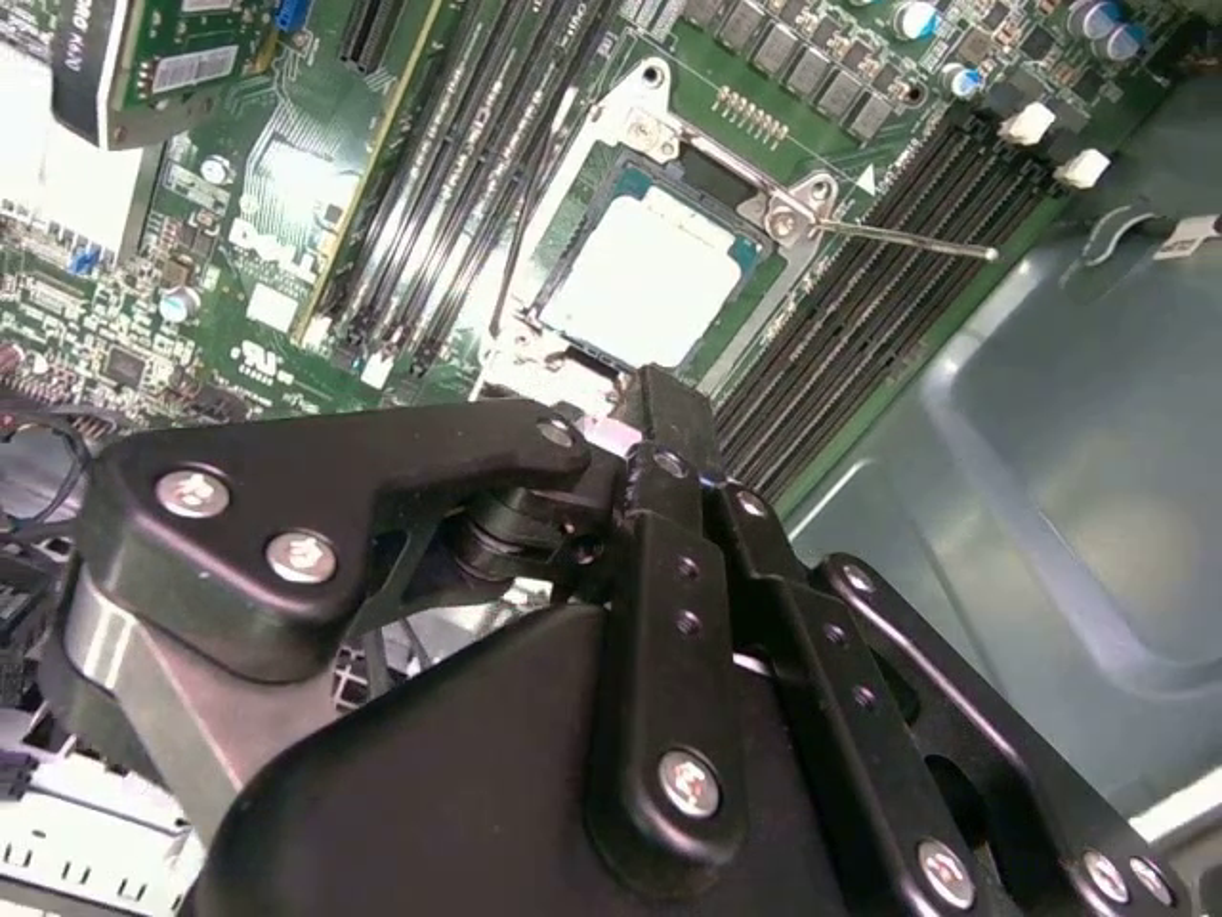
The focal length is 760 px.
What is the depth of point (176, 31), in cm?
14.4
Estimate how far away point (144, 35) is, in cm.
13.5
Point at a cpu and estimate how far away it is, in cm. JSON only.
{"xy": [642, 283], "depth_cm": 22.0}
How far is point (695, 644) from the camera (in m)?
0.083
